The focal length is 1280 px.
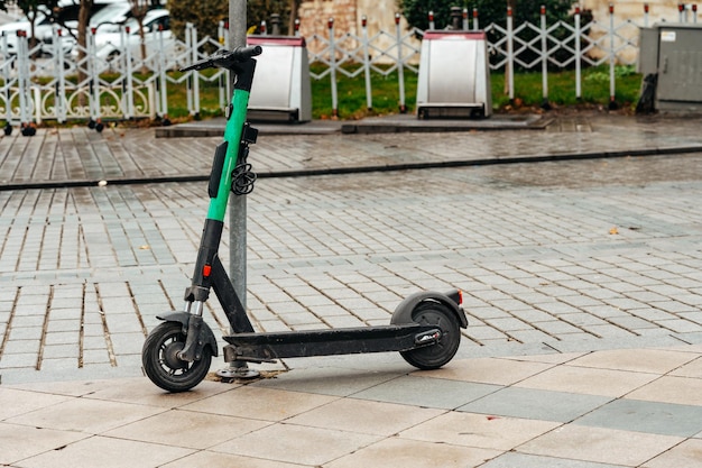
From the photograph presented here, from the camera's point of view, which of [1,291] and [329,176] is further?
[329,176]

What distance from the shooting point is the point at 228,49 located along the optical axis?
5891 millimetres

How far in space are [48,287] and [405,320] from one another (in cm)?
317

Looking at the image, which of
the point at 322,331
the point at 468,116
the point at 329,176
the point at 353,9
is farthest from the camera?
the point at 353,9

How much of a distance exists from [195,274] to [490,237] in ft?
15.5

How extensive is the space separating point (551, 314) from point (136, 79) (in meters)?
15.2

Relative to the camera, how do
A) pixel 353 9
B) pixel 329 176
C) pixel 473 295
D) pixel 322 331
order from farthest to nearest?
pixel 353 9 > pixel 329 176 > pixel 473 295 > pixel 322 331

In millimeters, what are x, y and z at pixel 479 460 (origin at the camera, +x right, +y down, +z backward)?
(473, 834, -4707)

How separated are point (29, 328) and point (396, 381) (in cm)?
236

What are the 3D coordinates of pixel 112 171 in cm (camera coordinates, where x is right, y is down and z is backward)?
(-282, -74, -1514)

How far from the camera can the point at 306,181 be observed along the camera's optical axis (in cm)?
1428

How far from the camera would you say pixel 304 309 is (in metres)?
7.55

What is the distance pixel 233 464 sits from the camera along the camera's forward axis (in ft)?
15.6

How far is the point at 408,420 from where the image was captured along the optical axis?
526 centimetres

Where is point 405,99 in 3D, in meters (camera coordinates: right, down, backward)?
(0.96, -2.39, -22.67)

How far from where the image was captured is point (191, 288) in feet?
19.0

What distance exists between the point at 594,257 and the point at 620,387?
353cm

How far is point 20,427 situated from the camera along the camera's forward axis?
5.29 m

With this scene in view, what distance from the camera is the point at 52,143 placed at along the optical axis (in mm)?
18641

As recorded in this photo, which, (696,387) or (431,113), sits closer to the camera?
(696,387)

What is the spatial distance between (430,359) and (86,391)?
161 cm

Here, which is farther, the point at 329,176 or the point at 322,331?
the point at 329,176

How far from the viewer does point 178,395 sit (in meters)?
5.74
